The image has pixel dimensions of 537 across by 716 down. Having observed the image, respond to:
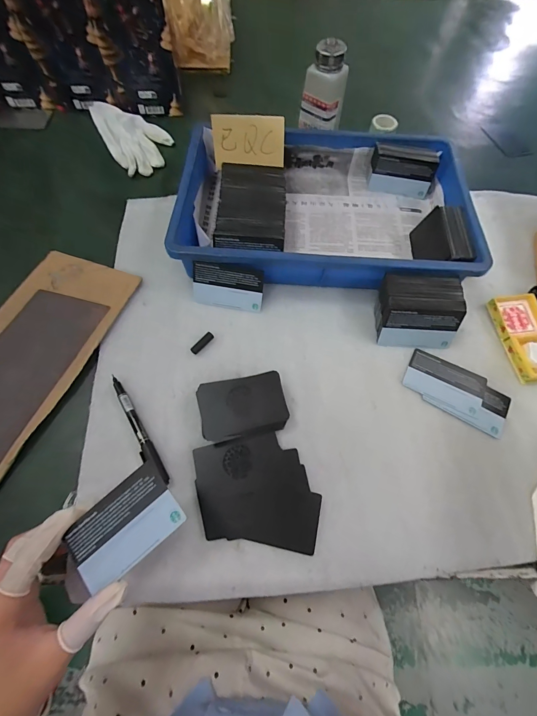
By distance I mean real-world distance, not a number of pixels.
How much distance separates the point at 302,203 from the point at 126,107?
351 millimetres

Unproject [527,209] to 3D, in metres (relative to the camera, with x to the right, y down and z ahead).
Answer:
(0.382, -0.218, 0.475)

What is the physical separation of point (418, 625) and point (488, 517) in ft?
2.737

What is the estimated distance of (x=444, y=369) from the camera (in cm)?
37.2

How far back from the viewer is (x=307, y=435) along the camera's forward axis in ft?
1.102

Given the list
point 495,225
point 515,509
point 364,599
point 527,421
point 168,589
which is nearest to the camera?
point 168,589

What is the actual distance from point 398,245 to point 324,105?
0.788 ft

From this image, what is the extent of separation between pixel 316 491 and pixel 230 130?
1.452ft

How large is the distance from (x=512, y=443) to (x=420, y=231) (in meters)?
0.282

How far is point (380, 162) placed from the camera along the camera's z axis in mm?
459

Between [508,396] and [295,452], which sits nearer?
[295,452]

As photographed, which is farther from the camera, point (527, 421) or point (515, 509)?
point (527, 421)

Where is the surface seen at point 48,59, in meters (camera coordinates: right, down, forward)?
(-0.328, -0.444, 0.482)

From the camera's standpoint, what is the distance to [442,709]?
814 millimetres

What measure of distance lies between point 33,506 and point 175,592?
167 mm

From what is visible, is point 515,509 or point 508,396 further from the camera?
point 508,396

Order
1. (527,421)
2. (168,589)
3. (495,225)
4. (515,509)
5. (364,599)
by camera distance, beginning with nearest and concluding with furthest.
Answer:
(168,589)
(515,509)
(527,421)
(364,599)
(495,225)

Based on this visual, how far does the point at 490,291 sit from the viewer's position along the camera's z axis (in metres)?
0.421

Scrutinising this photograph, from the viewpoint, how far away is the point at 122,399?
33.8cm

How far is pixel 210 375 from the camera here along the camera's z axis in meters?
0.364

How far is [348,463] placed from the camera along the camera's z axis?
328mm

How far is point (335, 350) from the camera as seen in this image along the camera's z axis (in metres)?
0.385

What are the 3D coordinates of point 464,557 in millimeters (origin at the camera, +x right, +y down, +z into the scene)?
(183, 186, 300)
